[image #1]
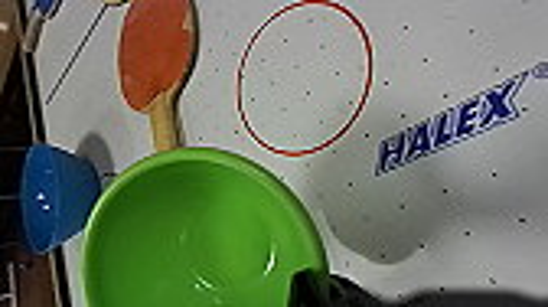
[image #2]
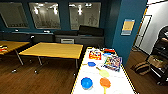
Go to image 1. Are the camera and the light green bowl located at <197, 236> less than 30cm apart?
Yes
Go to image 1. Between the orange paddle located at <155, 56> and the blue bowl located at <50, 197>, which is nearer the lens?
The orange paddle
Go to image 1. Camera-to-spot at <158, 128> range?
Roughly 32.3cm
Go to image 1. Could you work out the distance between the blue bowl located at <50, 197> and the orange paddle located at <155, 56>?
Roughly 31.8cm
